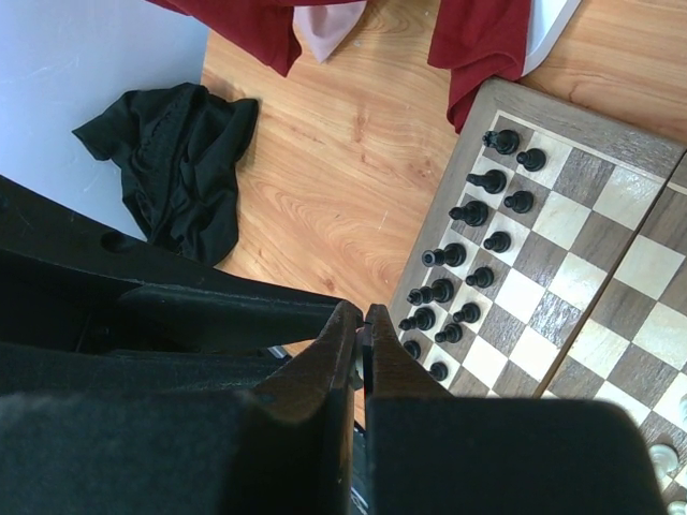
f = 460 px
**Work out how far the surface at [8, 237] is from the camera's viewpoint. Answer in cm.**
13.4

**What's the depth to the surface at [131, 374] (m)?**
0.132

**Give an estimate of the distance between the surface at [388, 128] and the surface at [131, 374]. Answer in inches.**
13.8

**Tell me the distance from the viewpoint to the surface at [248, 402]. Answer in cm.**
3.8

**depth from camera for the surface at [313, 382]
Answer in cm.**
8.4

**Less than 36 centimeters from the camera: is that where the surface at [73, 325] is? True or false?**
true

